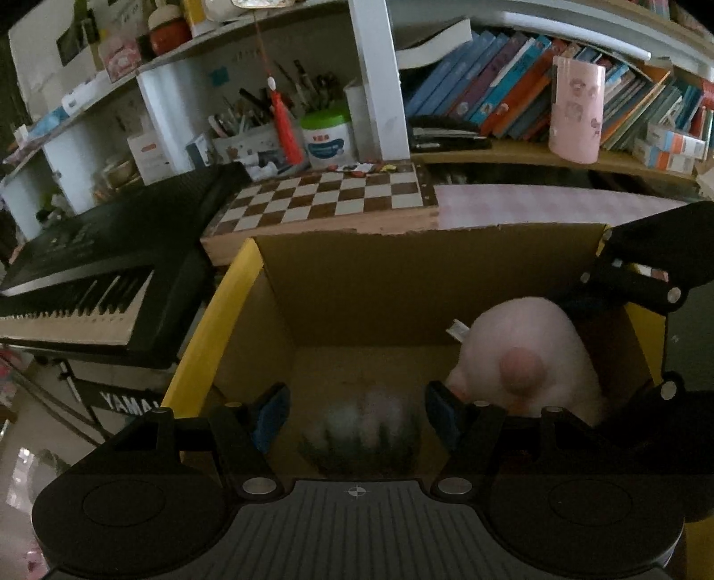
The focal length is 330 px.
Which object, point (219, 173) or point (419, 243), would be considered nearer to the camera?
point (419, 243)

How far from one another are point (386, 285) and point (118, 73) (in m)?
0.652

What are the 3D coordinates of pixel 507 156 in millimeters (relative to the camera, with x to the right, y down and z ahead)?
(221, -227, 430)

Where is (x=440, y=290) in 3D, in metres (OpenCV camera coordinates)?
(0.053, -0.012, 0.216)

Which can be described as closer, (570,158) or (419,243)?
(419,243)

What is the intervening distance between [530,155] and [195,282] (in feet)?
1.670

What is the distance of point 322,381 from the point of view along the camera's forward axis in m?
0.259

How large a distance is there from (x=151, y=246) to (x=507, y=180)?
565 mm

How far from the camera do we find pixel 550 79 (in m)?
0.363

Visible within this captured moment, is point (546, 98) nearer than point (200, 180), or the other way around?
point (546, 98)

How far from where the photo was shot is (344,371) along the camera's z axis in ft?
0.859

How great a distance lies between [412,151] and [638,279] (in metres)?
0.414

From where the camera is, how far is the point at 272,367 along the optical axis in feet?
0.757

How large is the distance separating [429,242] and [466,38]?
37.2 cm

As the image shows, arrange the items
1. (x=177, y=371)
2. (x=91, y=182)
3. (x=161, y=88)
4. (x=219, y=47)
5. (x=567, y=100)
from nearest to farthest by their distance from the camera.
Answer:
(x=177, y=371) → (x=567, y=100) → (x=161, y=88) → (x=219, y=47) → (x=91, y=182)

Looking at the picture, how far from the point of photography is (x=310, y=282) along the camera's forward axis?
0.747 feet

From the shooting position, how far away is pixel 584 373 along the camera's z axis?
0.448 ft

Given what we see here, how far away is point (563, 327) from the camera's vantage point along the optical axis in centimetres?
14.2

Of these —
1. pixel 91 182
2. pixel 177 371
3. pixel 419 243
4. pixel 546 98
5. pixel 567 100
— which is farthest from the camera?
pixel 91 182

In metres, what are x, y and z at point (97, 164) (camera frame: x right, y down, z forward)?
(-0.720, -0.392, 0.640)

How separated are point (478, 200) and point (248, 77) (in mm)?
572

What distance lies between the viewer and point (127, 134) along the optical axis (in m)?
0.677

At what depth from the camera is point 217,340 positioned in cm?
16.7
